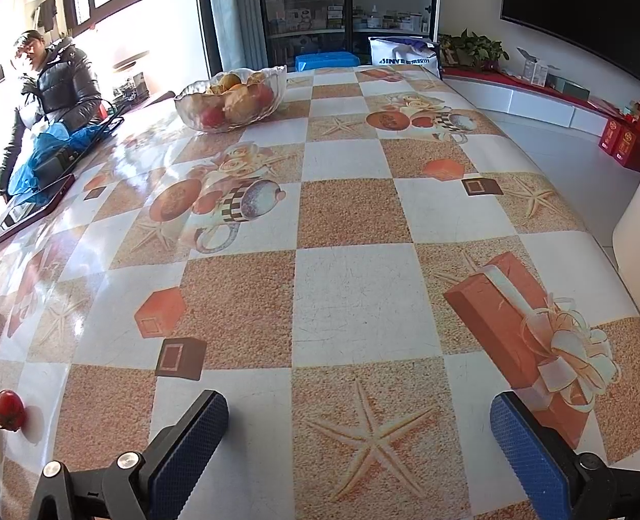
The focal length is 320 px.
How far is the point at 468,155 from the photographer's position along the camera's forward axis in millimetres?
217

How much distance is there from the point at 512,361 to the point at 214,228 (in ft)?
0.571

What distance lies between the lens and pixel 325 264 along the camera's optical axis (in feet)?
0.511

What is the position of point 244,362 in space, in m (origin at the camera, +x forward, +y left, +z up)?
(0.123, 0.032, -0.041)

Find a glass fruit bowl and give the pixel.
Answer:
(232, 100)

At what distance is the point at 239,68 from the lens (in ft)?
4.032

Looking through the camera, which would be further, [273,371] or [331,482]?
[273,371]

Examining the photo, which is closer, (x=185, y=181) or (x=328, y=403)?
(x=328, y=403)

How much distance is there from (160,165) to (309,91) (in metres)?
0.212

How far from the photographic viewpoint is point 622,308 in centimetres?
10.9

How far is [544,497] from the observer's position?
0.155ft

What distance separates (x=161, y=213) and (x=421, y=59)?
1.554 meters

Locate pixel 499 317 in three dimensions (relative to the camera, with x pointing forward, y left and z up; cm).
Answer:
(12.2, -8.0, -2.4)

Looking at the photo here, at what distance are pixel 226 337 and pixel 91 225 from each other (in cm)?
19.0

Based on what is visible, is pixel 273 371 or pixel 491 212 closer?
pixel 273 371

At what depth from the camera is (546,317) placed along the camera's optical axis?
0.117 meters

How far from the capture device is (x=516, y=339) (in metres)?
0.113

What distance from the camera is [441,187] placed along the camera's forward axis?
0.191 metres
